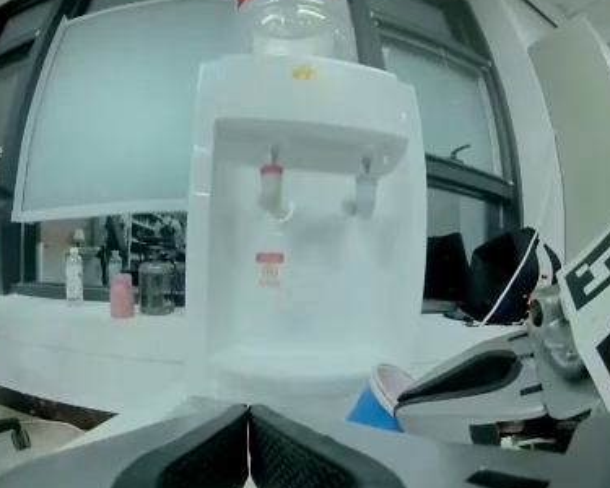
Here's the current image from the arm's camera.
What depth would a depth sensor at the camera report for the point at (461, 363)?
6.6 inches
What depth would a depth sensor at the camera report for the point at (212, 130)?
10.5 inches
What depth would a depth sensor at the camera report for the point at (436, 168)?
43.5 inches
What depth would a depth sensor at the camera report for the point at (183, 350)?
21.4 inches
